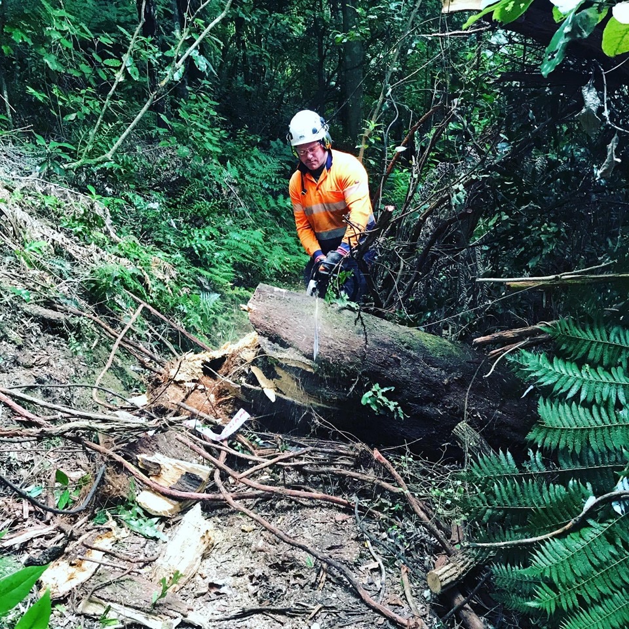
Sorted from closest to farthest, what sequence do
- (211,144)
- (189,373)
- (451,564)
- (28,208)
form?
(451,564), (189,373), (28,208), (211,144)

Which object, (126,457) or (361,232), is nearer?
(126,457)

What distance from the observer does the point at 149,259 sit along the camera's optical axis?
5098mm

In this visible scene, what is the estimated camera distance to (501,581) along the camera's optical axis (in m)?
2.17

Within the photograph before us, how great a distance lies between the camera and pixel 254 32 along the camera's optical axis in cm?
996

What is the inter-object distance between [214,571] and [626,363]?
2.14m

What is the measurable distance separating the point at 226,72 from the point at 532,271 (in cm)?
848

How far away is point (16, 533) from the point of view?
2.50m

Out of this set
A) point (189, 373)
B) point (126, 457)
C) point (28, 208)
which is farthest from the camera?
point (28, 208)

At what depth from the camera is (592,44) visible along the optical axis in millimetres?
2617

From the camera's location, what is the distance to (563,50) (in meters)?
1.91

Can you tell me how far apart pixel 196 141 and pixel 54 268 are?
12.2ft

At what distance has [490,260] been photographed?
401 centimetres

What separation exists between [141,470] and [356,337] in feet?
4.98

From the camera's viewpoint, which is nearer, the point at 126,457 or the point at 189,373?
the point at 126,457

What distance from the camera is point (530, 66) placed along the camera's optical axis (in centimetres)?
329

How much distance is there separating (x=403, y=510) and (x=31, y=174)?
4783 millimetres

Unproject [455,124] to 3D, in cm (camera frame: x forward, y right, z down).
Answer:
(372, 101, -136)

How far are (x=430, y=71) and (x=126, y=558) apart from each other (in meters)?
5.16

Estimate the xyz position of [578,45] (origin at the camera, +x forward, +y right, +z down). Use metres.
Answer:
(2.70, 1.37, -1.40)

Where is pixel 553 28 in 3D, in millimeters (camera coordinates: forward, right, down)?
(2699, 1241, -1482)

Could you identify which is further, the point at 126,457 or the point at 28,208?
the point at 28,208

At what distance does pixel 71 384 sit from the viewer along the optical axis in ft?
10.4
